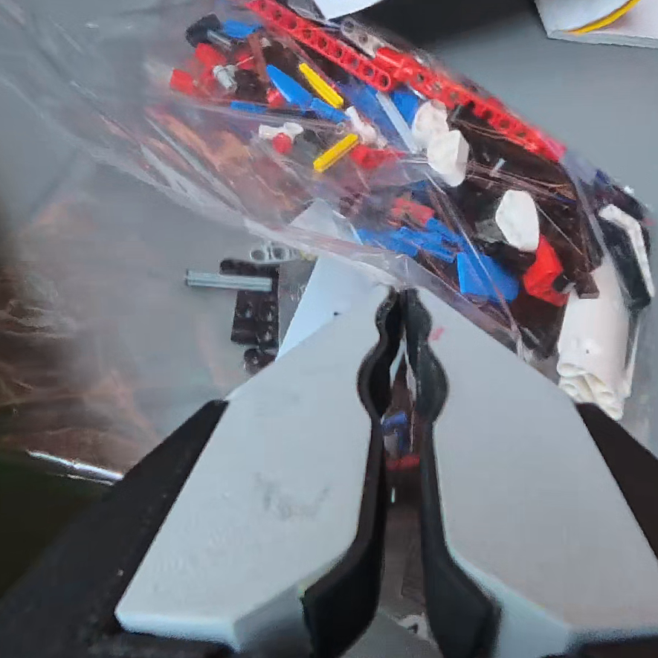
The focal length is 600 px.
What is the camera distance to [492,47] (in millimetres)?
319

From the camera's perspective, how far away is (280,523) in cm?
7.6

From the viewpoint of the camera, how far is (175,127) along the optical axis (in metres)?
0.24

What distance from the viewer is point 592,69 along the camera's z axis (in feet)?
1.08

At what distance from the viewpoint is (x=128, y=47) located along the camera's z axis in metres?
0.27

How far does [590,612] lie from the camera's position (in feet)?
0.20

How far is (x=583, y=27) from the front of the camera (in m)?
0.33

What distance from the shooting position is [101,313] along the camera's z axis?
0.23m
